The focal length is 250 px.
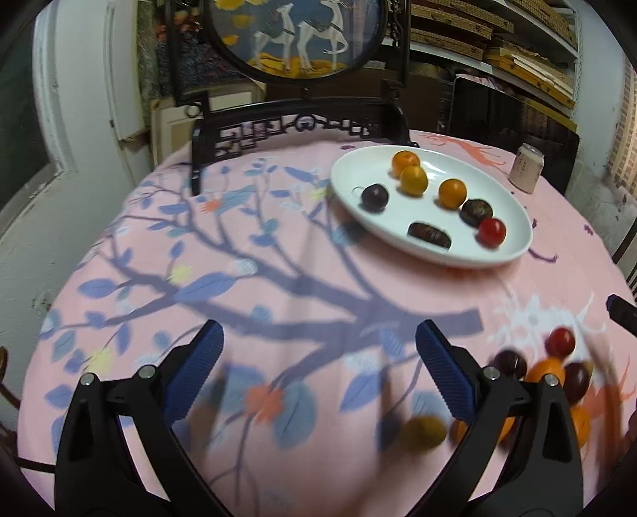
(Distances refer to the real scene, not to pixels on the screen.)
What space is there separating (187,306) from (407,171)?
272 millimetres

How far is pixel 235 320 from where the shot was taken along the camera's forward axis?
0.169 metres

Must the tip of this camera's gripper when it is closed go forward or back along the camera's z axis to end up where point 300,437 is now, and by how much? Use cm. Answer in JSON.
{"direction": "back", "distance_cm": 1.9}

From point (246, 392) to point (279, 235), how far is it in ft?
0.486

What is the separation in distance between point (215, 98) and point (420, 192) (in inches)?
43.17

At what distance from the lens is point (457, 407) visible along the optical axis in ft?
0.210

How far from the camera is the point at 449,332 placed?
0.161 m

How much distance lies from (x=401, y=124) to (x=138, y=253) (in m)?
0.461

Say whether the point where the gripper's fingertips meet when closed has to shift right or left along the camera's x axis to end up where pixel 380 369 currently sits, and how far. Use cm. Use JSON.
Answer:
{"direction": "right", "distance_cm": 4.1}

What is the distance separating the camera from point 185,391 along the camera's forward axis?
70 millimetres

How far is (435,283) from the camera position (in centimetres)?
19.4

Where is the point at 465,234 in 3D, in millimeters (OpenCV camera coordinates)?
(162, -20, 236)

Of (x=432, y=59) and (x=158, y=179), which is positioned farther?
(x=432, y=59)

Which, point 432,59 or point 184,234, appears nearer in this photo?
point 184,234

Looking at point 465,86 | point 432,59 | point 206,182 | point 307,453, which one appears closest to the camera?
point 307,453

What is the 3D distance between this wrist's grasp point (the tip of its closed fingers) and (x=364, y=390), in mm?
59

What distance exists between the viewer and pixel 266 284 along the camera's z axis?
7.59 inches

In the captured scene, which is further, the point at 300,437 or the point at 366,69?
the point at 366,69

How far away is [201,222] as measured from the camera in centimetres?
25.5

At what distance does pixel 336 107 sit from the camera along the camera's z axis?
36.7 cm

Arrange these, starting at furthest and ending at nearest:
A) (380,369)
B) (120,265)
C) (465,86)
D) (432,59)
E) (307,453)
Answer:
(432,59) > (465,86) > (120,265) > (380,369) > (307,453)

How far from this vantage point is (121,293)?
0.178 meters

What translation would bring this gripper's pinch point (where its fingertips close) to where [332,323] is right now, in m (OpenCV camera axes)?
(0.010, 0.016, 0.038)

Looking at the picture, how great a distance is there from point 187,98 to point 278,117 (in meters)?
0.150

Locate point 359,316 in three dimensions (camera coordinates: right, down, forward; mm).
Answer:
(30, 47, 173)

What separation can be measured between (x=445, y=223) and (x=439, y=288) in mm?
94

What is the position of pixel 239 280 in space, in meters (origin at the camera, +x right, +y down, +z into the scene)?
(-0.066, 0.023, 0.197)
